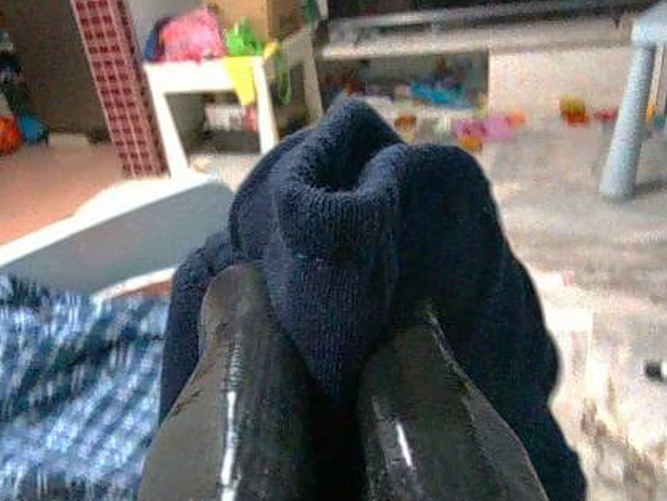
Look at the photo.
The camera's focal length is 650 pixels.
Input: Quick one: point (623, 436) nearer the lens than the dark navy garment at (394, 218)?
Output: No.
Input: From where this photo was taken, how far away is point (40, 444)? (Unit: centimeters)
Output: Around 34.3 centimeters.
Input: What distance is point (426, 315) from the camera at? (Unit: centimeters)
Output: Around 8.1 centimeters.
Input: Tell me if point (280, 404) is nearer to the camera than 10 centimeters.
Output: Yes.
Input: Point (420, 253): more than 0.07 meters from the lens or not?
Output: Yes.
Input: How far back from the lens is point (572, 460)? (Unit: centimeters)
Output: Around 12.8 centimeters.
